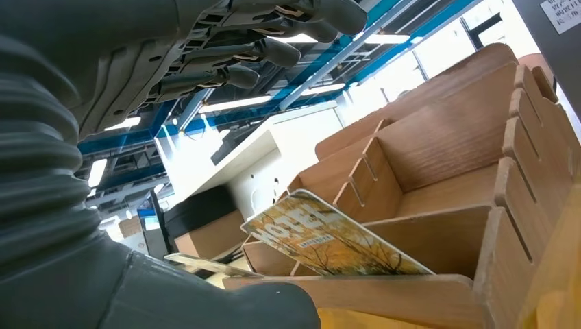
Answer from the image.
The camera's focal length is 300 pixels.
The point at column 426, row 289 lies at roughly 8.3 centimetres from the camera.
